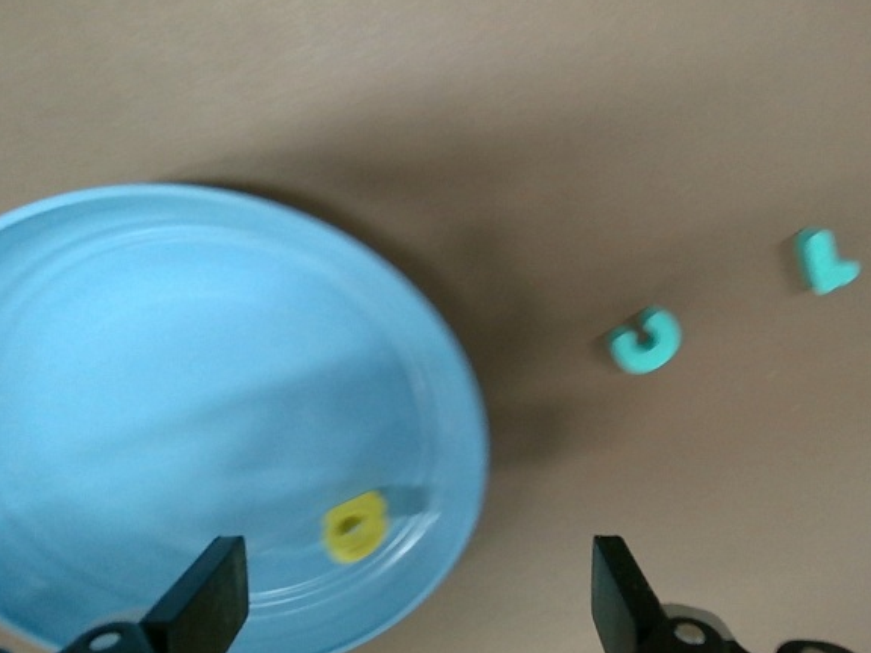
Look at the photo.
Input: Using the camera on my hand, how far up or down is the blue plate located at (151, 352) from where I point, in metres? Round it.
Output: It's 0.05 m up.
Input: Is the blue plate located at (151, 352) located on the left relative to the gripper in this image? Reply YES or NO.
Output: YES.
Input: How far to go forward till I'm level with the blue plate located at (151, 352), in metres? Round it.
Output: 0.04 m along the approach axis.
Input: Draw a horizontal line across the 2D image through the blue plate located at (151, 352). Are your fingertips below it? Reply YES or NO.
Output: YES.
